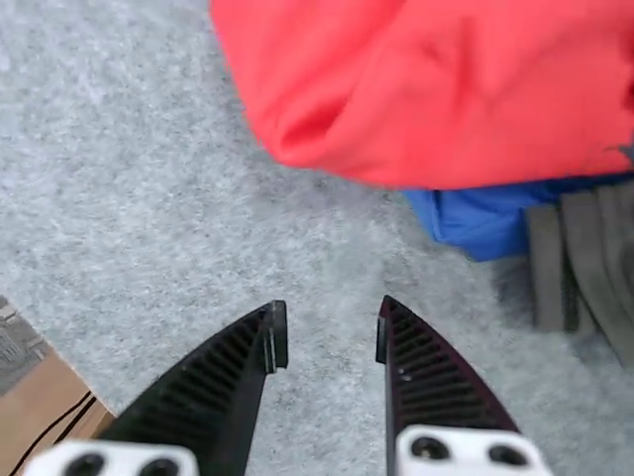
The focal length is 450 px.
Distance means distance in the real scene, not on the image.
Q: How far would I have to move to get from the spot at 423,105 to the spot at 312,286 in a straight line?
A: Roughly 10 centimeters.
Q: Compared with the spot at 418,215, is the spot at 457,29 closer to the camera? Answer yes or no.
A: Yes.
Q: Checking: how far is the spot at 232,337 from my camera right now?
A: Roughly 11 centimeters.
Q: How far is it from the spot at 418,215 over to the spot at 485,283?
A: Roughly 5 centimeters.
Q: Which sits in front relative to the camera, the spot at 485,283 or the spot at 423,105?
A: The spot at 423,105.
